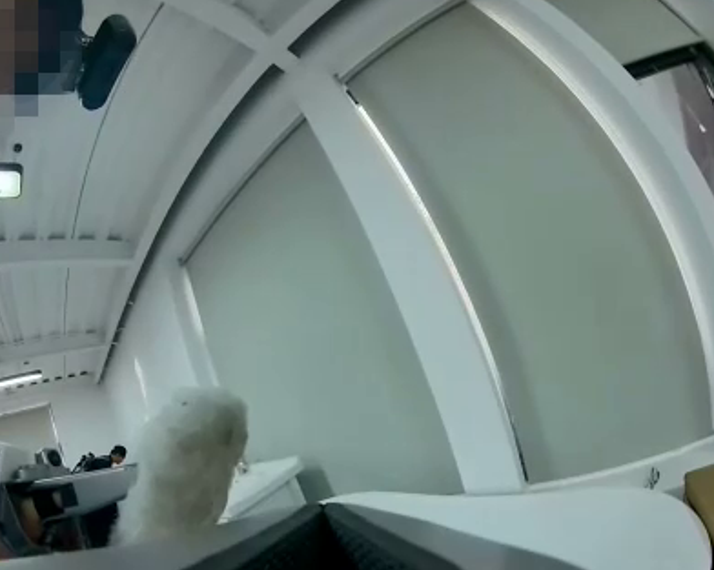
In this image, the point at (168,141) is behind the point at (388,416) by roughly thirty-six centimetres.
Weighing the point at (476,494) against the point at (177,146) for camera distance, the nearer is the point at (476,494).
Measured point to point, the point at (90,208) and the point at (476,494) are two hundred sixty-six centimetres apart.
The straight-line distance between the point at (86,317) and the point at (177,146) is two hundred twenty-two centimetres.
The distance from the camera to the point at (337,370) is one hundred twenty-four centimetres.
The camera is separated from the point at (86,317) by two hundred twenty centimetres.
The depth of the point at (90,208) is one hundred forty-four centimetres.
